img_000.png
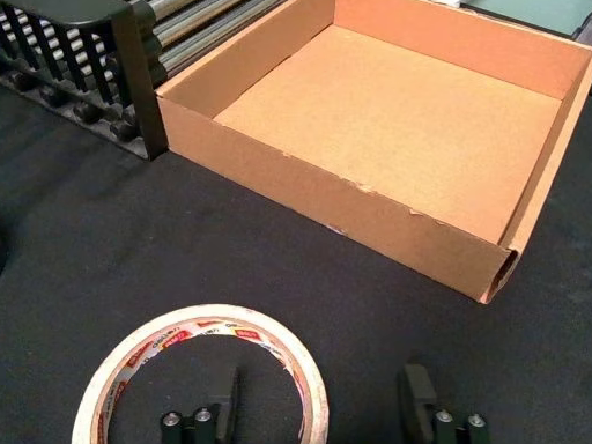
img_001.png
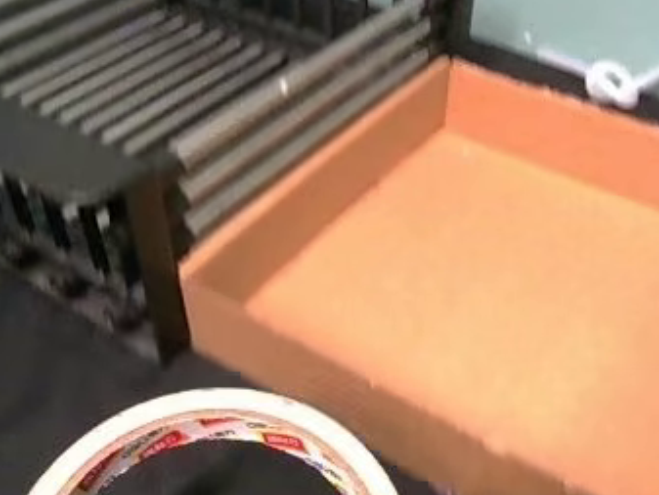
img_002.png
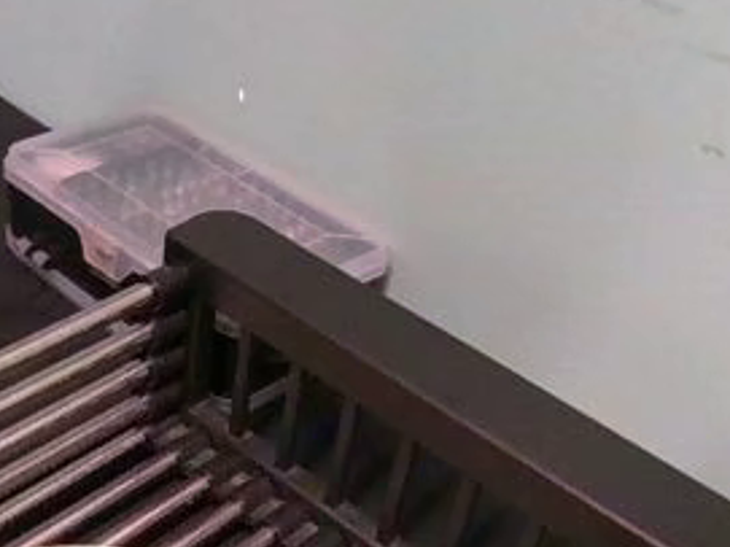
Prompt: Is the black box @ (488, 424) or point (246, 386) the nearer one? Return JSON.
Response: {"value": "black box @ (488, 424)"}

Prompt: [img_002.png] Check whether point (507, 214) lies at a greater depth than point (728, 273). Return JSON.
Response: {"value": true}

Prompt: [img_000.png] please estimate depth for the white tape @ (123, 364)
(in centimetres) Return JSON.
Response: {"value_cm": 17.8}

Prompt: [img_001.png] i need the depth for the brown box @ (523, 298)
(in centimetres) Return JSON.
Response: {"value_cm": 31.9}

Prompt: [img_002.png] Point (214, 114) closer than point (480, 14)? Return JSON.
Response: {"value": false}

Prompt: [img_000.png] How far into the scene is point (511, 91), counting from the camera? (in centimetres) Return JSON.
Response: {"value_cm": 32.4}

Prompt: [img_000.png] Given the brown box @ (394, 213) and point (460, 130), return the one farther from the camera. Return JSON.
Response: {"value": "point (460, 130)"}

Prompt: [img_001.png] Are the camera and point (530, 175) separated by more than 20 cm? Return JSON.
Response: {"value": true}

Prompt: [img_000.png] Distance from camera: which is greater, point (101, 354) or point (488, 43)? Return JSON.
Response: {"value": "point (488, 43)"}

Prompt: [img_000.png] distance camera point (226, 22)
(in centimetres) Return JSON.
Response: {"value_cm": 28.6}

